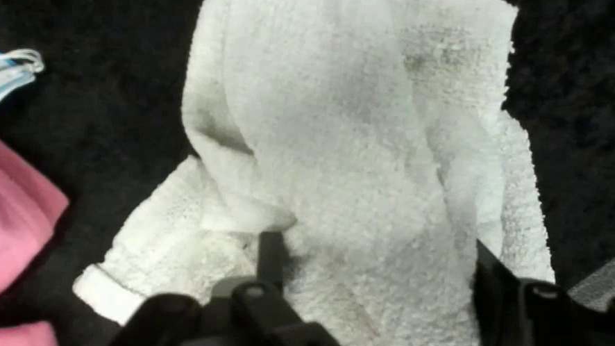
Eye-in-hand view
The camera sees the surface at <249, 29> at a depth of 16.3 cm.
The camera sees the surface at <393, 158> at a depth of 15.8 cm.
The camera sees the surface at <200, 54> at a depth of 17.9 cm.
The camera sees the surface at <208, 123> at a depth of 18.0 cm.
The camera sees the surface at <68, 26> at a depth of 18.0 cm.
